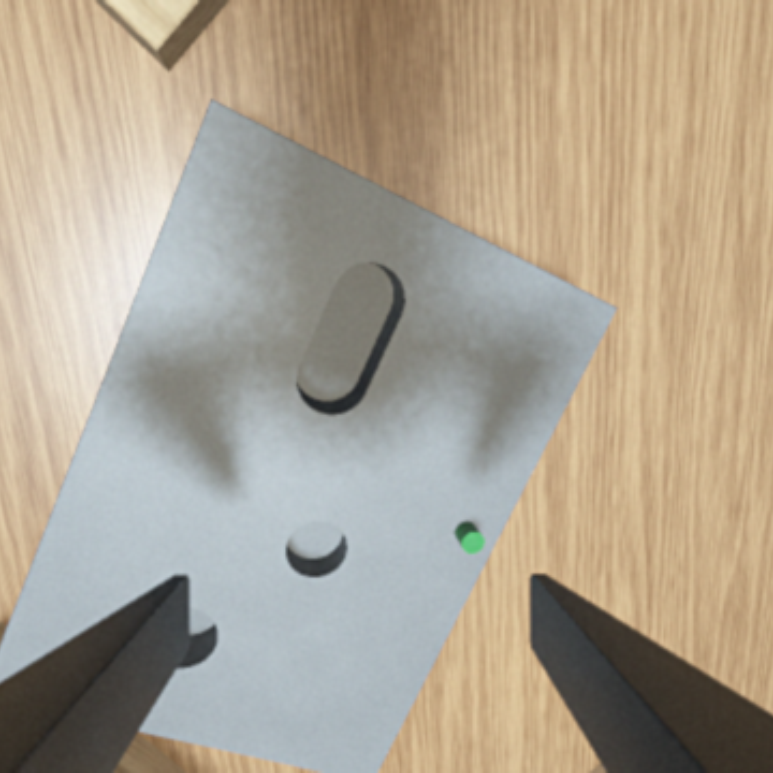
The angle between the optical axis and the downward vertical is 18 degrees.
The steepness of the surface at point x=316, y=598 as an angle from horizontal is 0 degrees.
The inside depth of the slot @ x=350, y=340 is 0.020 m.
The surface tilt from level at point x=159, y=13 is 0 degrees.
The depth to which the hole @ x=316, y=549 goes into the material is 0.014 m.
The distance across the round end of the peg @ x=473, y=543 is 0.009 m.
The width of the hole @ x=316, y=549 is 0.022 m.
